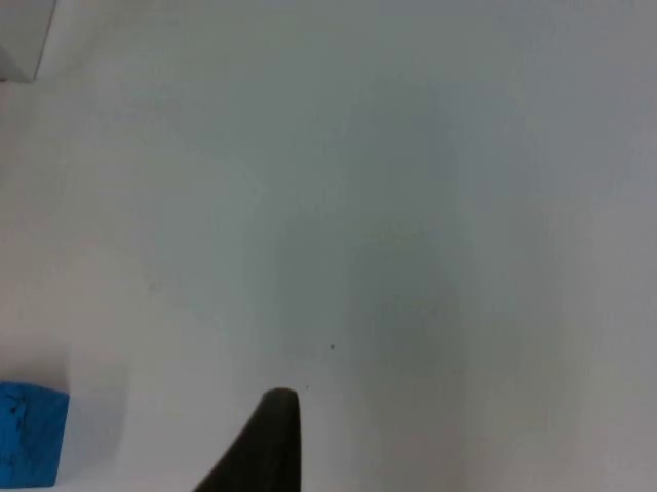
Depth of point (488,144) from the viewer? around 41 cm
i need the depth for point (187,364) around 36 cm
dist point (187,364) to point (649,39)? around 37 cm
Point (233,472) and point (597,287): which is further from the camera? point (597,287)
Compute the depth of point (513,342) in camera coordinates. around 36 cm
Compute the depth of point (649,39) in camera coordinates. around 43 cm
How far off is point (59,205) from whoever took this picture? around 39 cm
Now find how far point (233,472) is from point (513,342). around 30 cm
